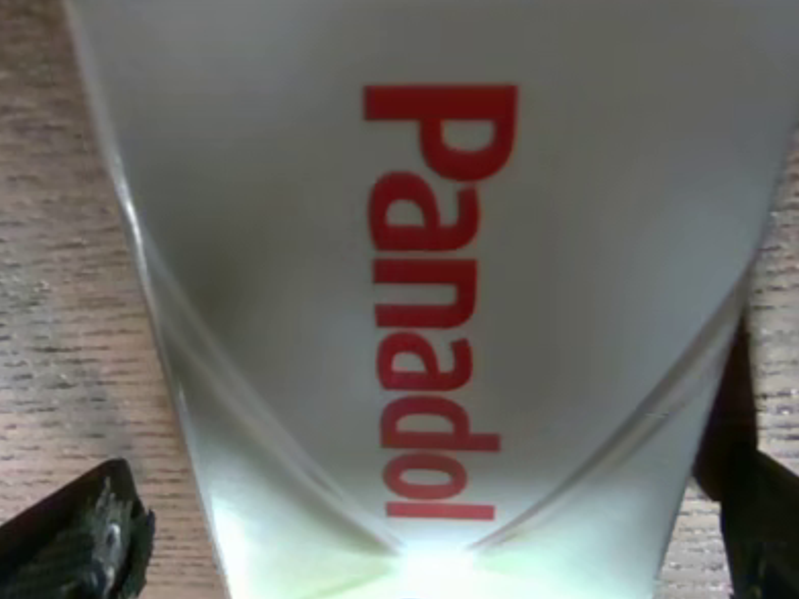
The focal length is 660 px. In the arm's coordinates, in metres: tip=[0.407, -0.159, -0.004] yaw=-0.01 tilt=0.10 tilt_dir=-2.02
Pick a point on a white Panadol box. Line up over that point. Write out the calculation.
White Panadol box: pixel (439, 278)
Going straight down, the gripper lands at: (400, 497)
Gap right in the image ≈ 0.004 m
Gap up in the image ≈ 0.050 m
Image right, in the arm's axes = (cos(yaw), sin(yaw)) = (cos(-0.01), sin(-0.01)) = (1.000, -0.010)
Image up, in the arm's axes = (-sin(yaw), cos(yaw)) = (0.010, 1.000)
Move = gap right × image right + gap up × image up = 0.004 × (1.000, -0.010) + 0.050 × (0.010, 1.000) = (0.005, 0.050) m
Goal = tip + move = (0.407, -0.159) + (0.005, 0.050) = (0.412, -0.109) m
Length of the move = √(0.005² + 0.050²) = 0.050 m
Already lined up (within 0.02 m)? 0.050 ≥ 0.02, so no
